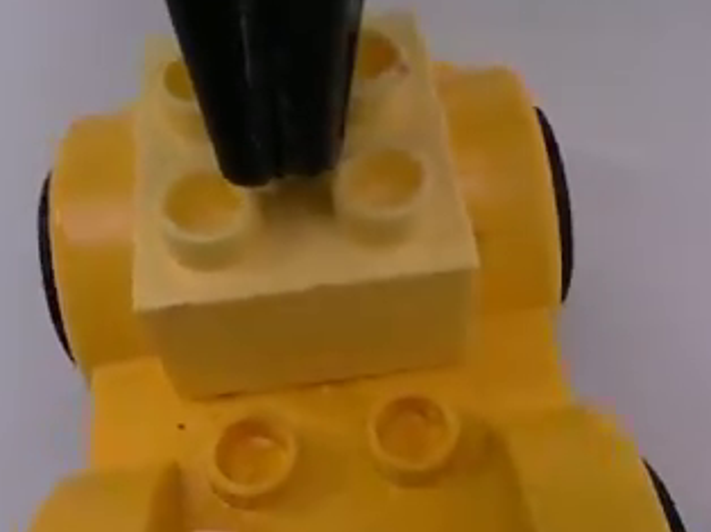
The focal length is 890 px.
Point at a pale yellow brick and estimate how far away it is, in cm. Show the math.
Position in the image: (300, 309)
Opposite edges: (133, 250), (461, 180)
Apparent span = √((461 − 133)² + (250 − 180)²) = 335 px
Physical span ≈ 3.2 cm
Depth = focal length × physical span ÷ apparent span = 890 × 3.2 ÷ 335 = 8.5 cm
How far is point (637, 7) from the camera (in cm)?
15.8
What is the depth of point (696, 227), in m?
0.131
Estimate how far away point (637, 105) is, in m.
0.145
